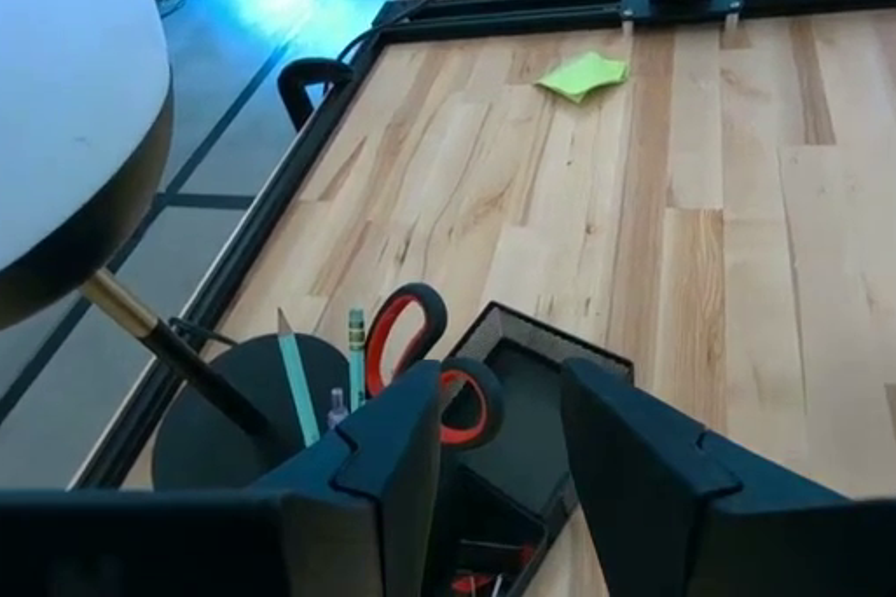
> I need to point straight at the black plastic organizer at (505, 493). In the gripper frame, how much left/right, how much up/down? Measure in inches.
right: 0.8, down: 6.9
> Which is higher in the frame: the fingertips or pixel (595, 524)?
the fingertips
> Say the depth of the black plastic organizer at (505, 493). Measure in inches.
13.3
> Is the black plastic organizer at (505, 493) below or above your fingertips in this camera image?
below
